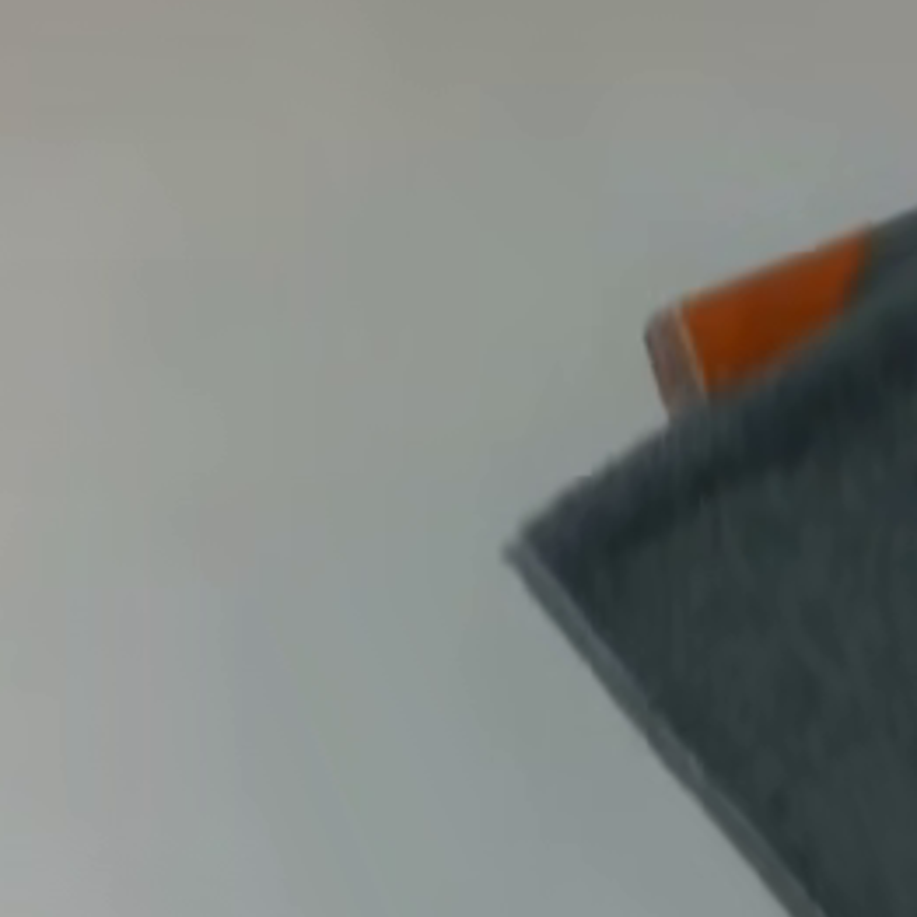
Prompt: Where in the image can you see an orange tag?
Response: (764, 309)

